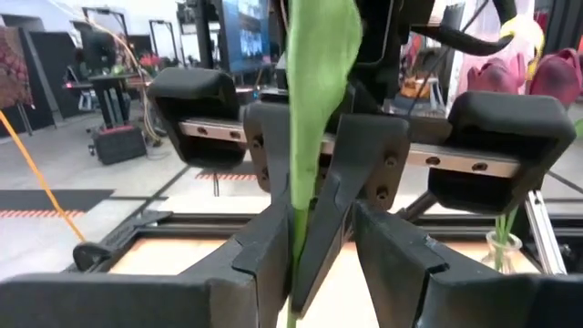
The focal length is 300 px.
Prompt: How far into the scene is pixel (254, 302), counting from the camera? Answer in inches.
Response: About 2.3 inches from the camera.

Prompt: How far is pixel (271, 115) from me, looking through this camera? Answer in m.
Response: It's roughly 0.128 meters from the lens.

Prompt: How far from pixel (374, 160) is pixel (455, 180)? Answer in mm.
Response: Somewhere around 69 millimeters.

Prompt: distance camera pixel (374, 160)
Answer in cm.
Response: Depth: 11.8 centimeters.

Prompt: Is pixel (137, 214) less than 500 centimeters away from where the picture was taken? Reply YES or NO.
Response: YES

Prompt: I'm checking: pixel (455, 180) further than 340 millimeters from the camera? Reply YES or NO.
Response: NO

